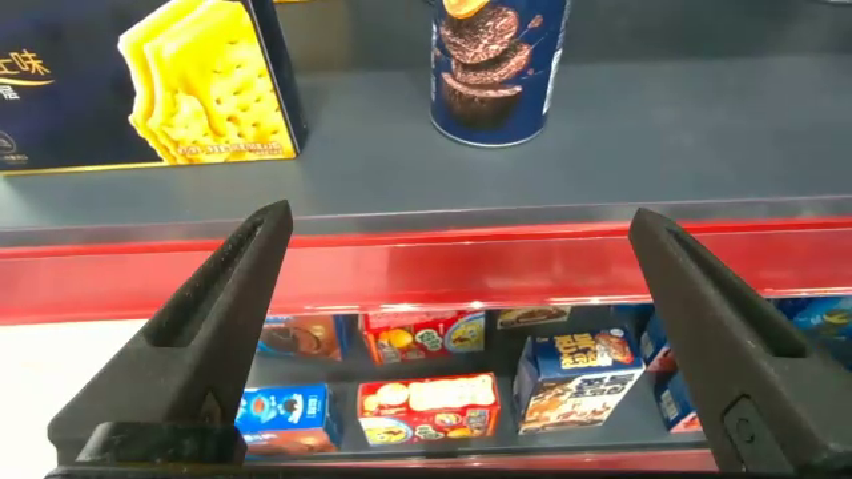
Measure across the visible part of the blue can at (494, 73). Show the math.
True size ≈ 6.2 cm
Opposite edges: (433, 73), (555, 73)
Size in the image = 555 - 433 = 122 px
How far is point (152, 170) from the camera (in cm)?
23.7
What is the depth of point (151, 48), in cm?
19.4
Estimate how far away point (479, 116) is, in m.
0.226
